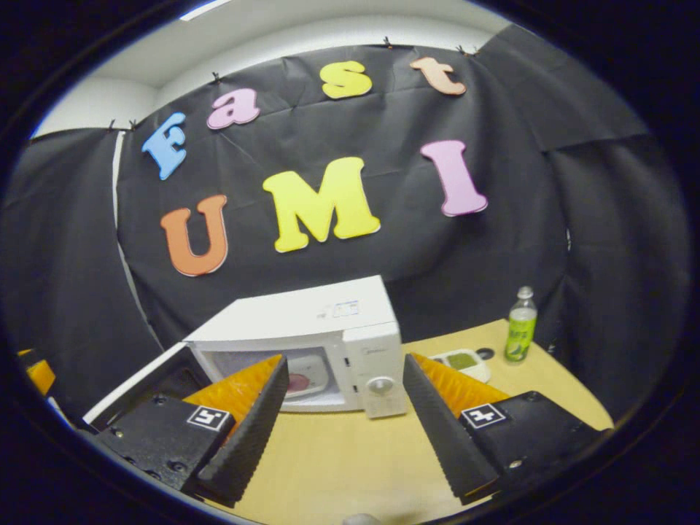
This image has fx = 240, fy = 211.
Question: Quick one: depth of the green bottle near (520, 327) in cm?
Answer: The distance between the lens and the green bottle near (520, 327) is 37.7cm.

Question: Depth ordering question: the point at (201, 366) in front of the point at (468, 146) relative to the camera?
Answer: yes

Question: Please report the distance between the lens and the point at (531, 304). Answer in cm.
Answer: The depth of the point at (531, 304) is 37.5cm.

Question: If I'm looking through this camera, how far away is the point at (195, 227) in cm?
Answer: Relative to the camera, the point at (195, 227) sits at a depth of 74.3cm.

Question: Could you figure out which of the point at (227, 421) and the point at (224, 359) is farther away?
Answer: Comparing the point at (227, 421) with the point at (224, 359), the object at greater depth is the point at (224, 359).

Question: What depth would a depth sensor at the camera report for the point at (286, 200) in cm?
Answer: The camera is separated from the point at (286, 200) by 73.5cm.

